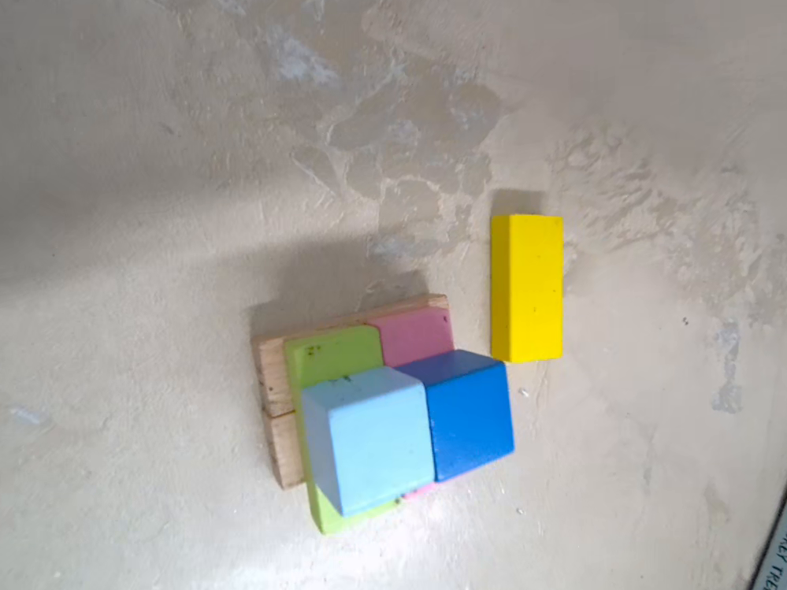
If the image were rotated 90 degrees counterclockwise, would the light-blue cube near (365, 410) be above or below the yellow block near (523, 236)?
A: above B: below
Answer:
B
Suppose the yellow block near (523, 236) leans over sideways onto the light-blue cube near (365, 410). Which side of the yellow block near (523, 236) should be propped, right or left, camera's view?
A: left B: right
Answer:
A
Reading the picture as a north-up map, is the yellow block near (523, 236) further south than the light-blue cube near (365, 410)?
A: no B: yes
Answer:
A
